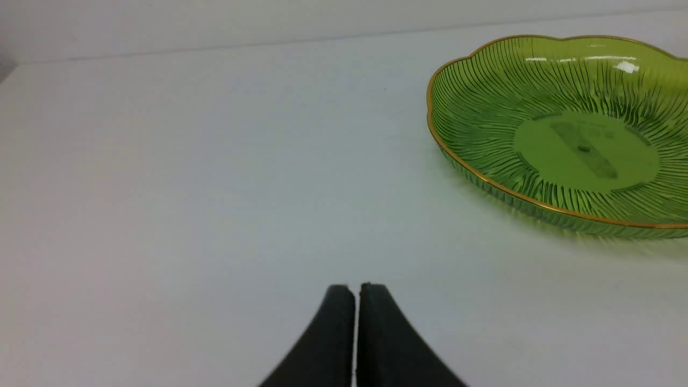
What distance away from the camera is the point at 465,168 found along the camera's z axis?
0.316m

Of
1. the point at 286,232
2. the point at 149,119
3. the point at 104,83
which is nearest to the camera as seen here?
the point at 286,232

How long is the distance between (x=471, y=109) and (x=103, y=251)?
0.303 m

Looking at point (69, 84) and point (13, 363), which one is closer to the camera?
point (13, 363)

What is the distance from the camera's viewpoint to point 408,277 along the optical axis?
297mm

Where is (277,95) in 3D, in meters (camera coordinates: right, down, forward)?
(-0.067, -0.101, 0.472)

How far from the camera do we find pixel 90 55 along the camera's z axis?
556 millimetres

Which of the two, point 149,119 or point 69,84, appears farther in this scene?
point 69,84

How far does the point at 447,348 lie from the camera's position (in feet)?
0.854

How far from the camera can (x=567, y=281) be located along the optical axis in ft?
0.951

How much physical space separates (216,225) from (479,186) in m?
0.183

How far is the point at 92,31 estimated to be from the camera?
1.762ft

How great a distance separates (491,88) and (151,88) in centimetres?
33.1

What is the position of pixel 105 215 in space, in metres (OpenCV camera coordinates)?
(-0.175, 0.011, 0.353)

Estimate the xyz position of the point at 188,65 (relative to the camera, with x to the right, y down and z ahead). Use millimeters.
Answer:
(-171, -146, 530)

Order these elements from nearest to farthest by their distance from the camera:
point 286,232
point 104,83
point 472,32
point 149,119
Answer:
point 286,232
point 149,119
point 104,83
point 472,32

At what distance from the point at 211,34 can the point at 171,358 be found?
401 mm

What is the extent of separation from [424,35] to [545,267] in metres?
0.353

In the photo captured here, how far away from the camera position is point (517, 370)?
24.9 centimetres

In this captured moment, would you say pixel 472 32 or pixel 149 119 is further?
pixel 472 32

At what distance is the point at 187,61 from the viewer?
53.7cm

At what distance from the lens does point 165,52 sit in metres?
0.557

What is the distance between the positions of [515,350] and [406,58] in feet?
1.148
